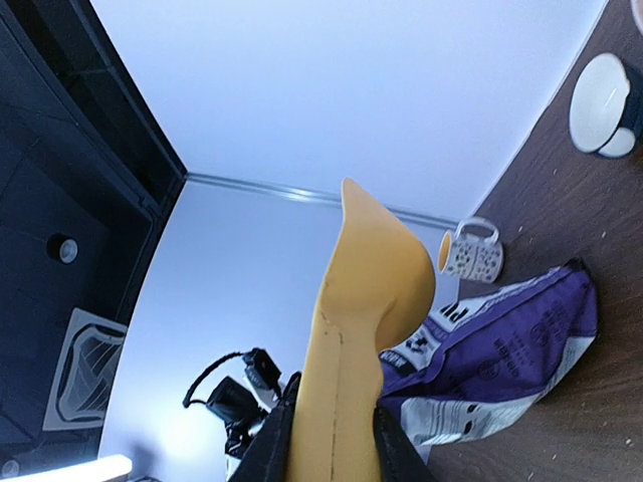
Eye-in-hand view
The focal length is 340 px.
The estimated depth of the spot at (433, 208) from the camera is 971 millimeters.
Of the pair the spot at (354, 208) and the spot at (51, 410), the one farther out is the spot at (51, 410).
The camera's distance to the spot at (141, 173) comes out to 2769 millimeters.
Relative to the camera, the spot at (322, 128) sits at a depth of 785 millimeters.
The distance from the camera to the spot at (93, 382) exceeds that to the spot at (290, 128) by 1128 millimeters.
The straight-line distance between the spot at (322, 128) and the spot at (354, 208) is 694 millimeters.
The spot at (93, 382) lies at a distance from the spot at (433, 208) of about 2505 millimeters.
